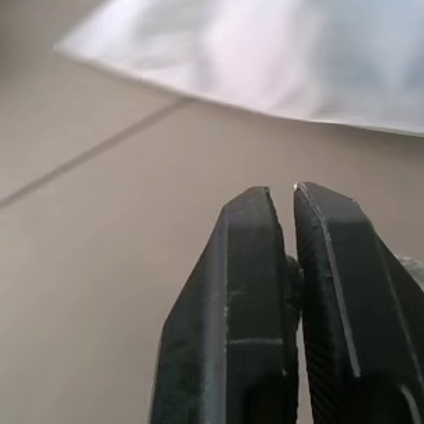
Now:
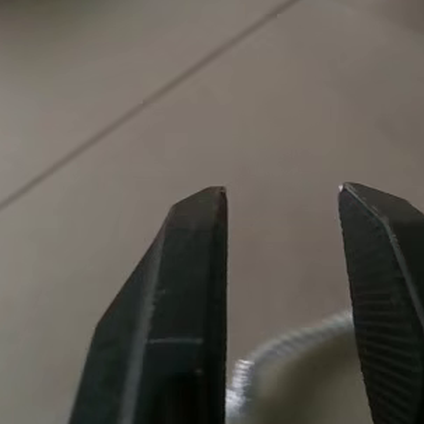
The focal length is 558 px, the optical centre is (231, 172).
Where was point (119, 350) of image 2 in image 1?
on the gripper
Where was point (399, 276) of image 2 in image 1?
on the gripper
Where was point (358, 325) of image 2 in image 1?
on the gripper
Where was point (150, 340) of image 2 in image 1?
on the gripper
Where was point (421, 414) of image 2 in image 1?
on the gripper
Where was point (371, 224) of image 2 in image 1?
on the gripper
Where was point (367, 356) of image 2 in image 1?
on the gripper
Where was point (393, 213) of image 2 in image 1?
on the gripper
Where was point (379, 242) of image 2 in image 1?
on the gripper
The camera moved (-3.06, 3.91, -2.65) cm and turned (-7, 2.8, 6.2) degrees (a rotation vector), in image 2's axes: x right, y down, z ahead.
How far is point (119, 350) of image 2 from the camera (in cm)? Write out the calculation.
In image 1: it moves with the camera, so can't triangulate
Estimated depth ≈ 6.2 cm
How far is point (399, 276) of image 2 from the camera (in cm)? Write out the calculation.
In image 1: it moves with the camera, so can't triangulate
Estimated depth ≈ 6.8 cm
